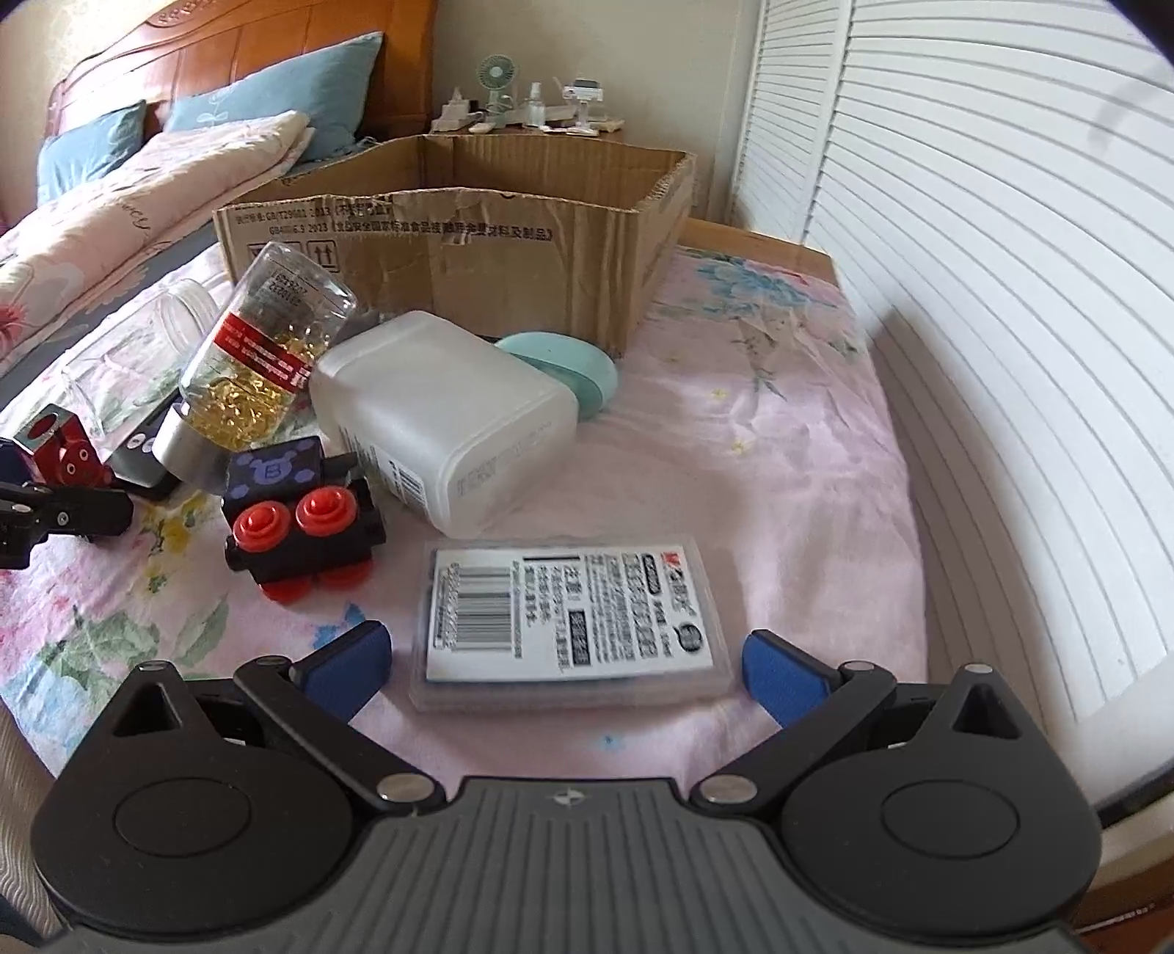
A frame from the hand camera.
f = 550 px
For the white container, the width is 0.061 m.
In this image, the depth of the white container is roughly 0.163 m.
